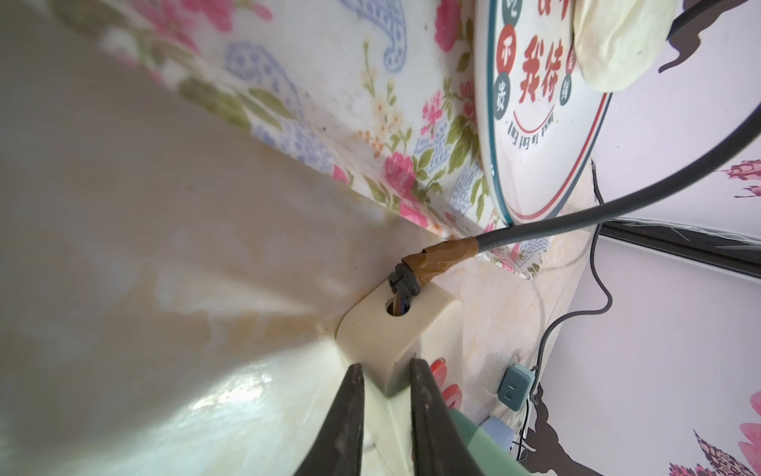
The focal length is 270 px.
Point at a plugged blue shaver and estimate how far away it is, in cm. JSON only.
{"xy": [516, 384], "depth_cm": 32.7}
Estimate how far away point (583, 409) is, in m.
0.605
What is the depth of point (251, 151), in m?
0.063
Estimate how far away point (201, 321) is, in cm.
6.7
